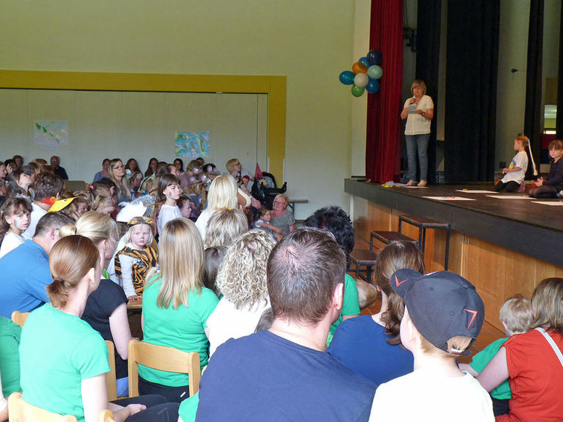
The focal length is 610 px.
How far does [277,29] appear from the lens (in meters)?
12.0

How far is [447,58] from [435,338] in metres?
9.35

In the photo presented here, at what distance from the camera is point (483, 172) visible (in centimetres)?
1048

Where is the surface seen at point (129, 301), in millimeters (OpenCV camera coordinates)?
(-928, 553, 3701)

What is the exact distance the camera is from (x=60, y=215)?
3.33m

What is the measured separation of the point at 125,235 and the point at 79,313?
2054 mm

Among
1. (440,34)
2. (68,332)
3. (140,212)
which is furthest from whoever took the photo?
(440,34)

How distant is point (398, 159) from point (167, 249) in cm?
740

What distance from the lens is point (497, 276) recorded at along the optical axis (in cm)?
502

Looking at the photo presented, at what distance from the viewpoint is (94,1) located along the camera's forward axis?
464 inches

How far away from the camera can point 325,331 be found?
4.56ft

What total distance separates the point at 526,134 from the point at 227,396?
10089 mm

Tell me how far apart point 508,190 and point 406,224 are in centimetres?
170

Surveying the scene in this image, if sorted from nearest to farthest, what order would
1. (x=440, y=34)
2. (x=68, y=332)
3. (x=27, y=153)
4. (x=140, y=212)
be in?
(x=68, y=332) → (x=140, y=212) → (x=440, y=34) → (x=27, y=153)

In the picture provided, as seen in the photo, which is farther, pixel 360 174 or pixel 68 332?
pixel 360 174

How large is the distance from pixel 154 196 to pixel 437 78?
5366 mm

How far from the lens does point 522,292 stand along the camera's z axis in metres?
4.58

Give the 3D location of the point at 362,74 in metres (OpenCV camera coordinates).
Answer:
(1.37, -2.32, 10.38)

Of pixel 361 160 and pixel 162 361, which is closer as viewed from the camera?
pixel 162 361

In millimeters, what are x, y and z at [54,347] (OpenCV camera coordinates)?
(-700, 422, 1872)

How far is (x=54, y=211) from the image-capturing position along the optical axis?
3766mm

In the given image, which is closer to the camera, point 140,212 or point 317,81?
point 140,212

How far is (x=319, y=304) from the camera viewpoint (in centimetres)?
137
